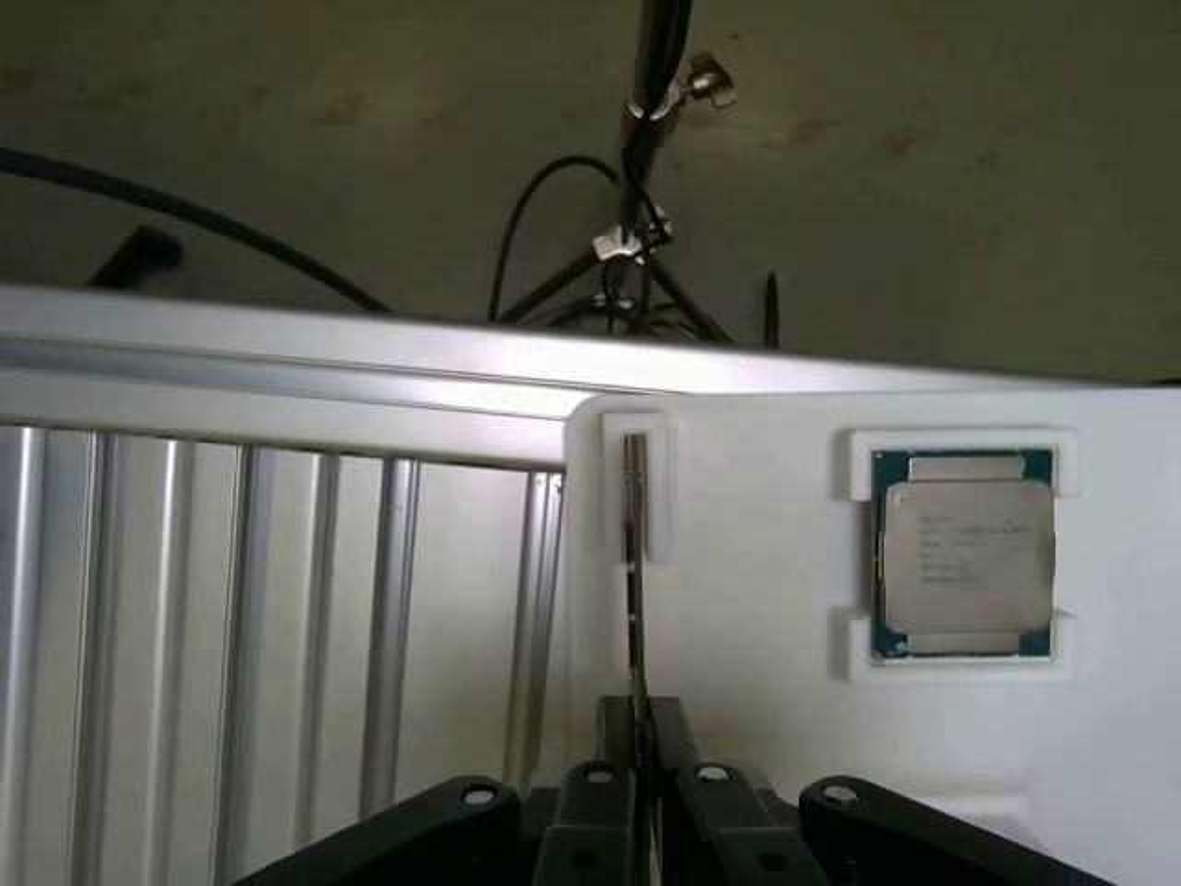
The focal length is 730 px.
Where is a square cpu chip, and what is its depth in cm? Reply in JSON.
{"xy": [962, 517], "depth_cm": 18.0}
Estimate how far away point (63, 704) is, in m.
0.201
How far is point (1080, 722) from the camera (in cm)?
19.1
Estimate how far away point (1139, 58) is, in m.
1.036
